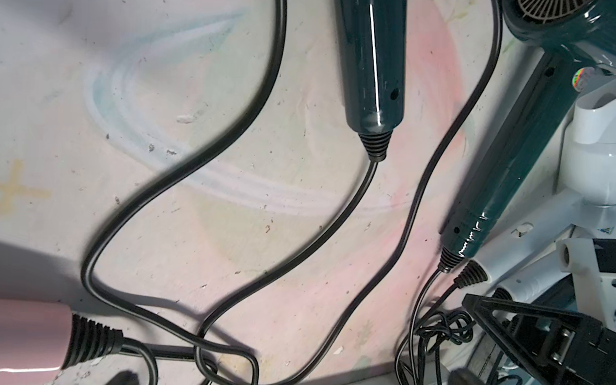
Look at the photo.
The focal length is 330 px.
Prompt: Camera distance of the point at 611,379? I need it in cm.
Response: 25.4 cm.

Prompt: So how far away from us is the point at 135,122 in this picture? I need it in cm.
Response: 14.1 cm.

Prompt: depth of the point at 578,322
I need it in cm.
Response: 26.5 cm.

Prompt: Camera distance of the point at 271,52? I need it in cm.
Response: 15.8 cm.

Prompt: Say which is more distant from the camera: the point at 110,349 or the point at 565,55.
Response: The point at 565,55.

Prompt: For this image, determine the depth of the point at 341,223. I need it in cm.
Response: 23.1 cm.

